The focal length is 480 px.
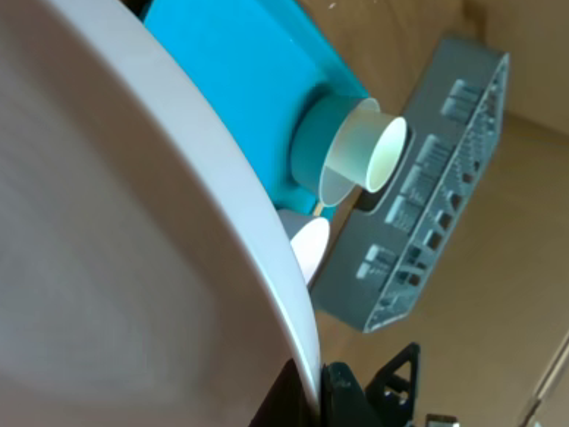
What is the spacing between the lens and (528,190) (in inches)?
43.09

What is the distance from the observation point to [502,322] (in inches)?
42.70

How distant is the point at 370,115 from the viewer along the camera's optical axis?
1.458 feet

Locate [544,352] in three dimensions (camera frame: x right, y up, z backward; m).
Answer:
(0.589, -0.316, -1.037)

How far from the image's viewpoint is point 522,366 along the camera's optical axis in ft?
3.452

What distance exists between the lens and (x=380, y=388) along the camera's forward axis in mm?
602

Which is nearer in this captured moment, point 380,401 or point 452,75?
point 380,401

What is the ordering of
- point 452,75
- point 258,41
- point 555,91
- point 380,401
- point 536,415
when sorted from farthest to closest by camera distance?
point 536,415, point 555,91, point 452,75, point 380,401, point 258,41

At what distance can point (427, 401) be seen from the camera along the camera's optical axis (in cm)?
113.6

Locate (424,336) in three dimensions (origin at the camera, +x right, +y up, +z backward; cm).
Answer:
(34.6, -30.5, -115.7)

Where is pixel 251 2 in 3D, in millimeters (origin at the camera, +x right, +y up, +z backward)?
(-23, 147, -333)

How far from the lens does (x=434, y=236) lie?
3.662ft

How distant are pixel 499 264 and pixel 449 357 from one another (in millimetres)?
253

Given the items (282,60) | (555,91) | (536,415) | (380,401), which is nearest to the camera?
(282,60)

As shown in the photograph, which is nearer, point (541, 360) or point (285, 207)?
point (285, 207)

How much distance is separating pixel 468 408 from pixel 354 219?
650 mm

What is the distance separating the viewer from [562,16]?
0.654 m

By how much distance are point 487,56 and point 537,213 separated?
529mm

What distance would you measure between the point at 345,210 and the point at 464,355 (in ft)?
2.043

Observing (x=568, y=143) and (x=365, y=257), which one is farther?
(x=568, y=143)

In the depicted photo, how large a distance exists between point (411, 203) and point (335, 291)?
0.181 meters

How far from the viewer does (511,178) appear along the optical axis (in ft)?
3.656

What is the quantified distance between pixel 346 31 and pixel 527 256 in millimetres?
843
